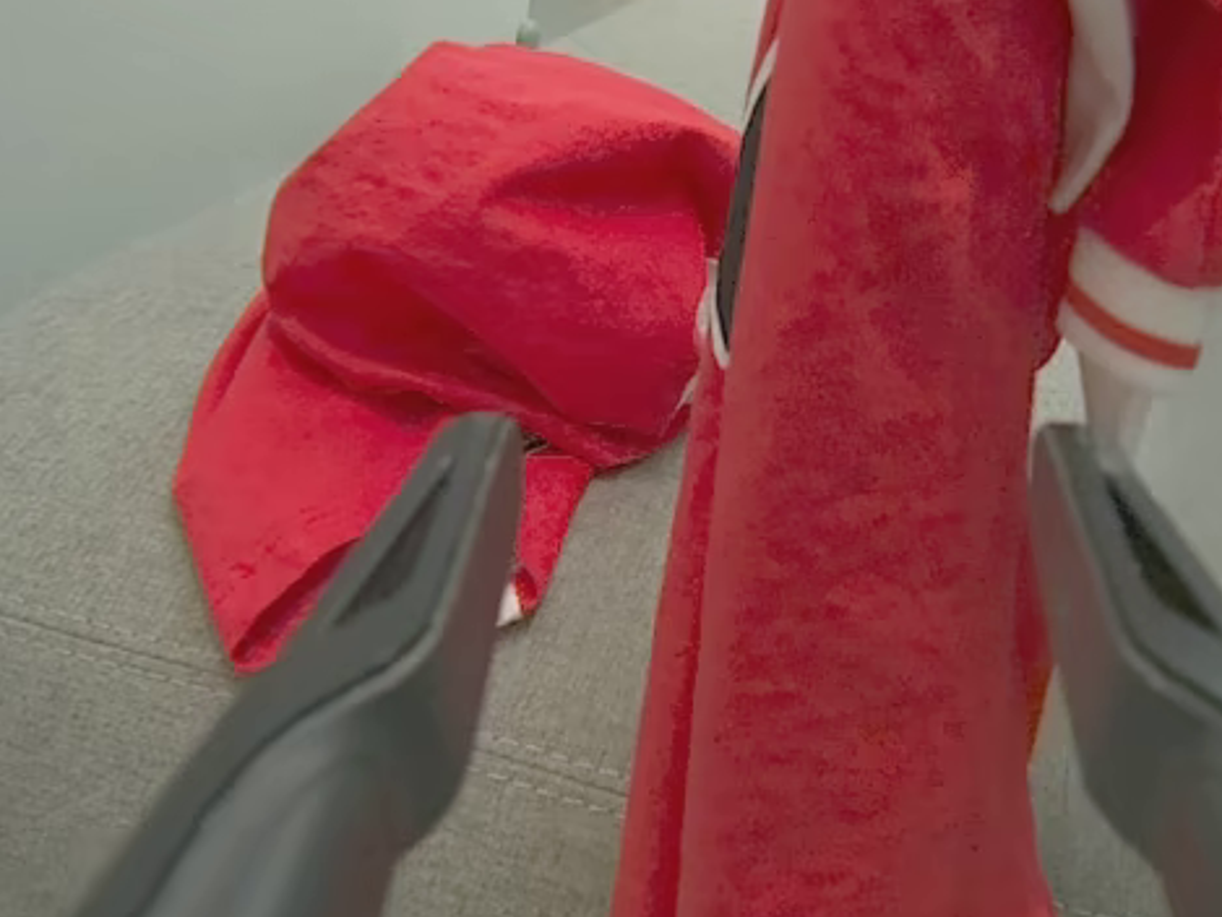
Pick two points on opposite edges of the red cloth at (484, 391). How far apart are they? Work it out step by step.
Actual size ≈ 11.7 cm
Edges: (254, 302), (645, 454)
Apparent size = sqrt((645 - 254)^2 + (454 - 302)^2) = 420 px
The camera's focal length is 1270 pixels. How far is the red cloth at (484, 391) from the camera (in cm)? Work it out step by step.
Depth = focal length * actual size / apparent size = 1270 * 11.7 / 420 = 35.4 cm
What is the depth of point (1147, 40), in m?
0.15
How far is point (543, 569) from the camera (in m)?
0.33
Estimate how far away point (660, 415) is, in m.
0.36
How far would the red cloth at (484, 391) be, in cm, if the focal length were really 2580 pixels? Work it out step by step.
Depth = focal length * actual size / apparent size = 2580 * 11.7 / 420 = 71.9 cm
